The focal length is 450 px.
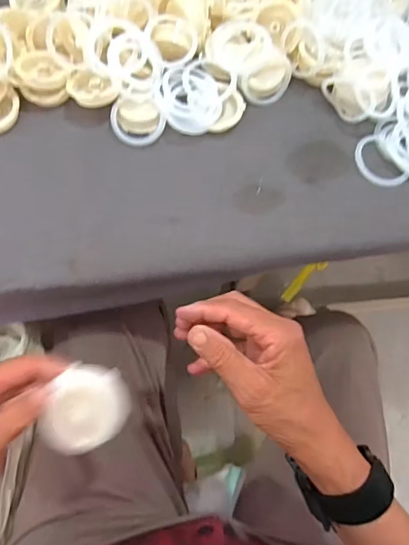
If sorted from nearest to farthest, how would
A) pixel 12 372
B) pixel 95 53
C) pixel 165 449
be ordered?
pixel 12 372
pixel 95 53
pixel 165 449

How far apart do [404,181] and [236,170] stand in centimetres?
17.3

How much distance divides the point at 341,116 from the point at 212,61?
0.15 m

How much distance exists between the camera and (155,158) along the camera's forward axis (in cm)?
45.8

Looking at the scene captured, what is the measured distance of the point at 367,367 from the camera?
0.59 m

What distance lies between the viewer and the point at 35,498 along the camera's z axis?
487 mm

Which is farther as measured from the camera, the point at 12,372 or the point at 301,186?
the point at 301,186

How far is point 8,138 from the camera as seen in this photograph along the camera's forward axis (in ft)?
1.49

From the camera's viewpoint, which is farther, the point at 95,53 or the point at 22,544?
the point at 22,544

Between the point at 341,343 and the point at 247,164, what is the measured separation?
10.79 inches

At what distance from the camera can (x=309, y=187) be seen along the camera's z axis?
0.45m

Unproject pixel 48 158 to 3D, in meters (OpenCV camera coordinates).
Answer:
(-0.161, -0.119, 0.452)

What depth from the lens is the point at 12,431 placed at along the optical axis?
0.31 metres

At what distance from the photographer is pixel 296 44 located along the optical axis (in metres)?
0.47

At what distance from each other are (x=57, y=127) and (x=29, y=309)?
19.1 centimetres

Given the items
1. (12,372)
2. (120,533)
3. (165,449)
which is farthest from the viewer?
(165,449)

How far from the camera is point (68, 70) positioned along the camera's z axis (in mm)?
445

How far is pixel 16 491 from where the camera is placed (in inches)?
20.11

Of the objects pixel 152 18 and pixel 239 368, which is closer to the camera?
pixel 239 368

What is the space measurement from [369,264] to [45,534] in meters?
0.92

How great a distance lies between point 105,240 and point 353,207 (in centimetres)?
24.7

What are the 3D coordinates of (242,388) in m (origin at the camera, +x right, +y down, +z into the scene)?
(0.027, 0.080, 0.335)

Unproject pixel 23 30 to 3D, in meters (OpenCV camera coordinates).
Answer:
(-0.194, -0.259, 0.451)
